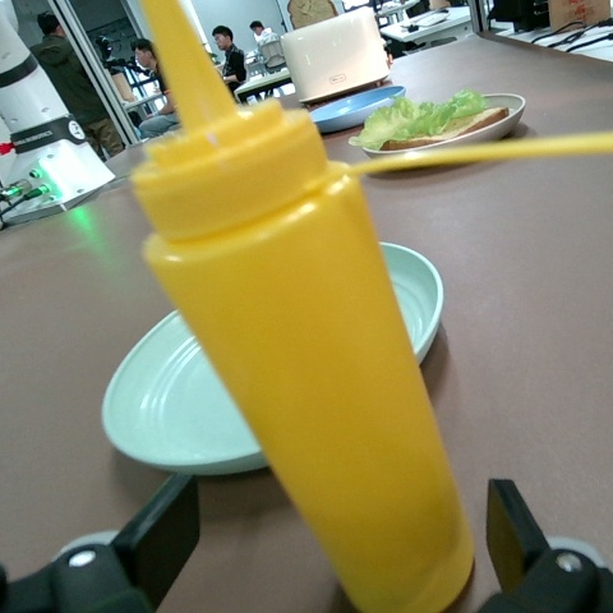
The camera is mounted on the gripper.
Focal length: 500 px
The estimated depth of the plate near (170, 415) from the camera is 26.6 cm.
Compared with the jaws, the plate near (170, 415) is off to the left.
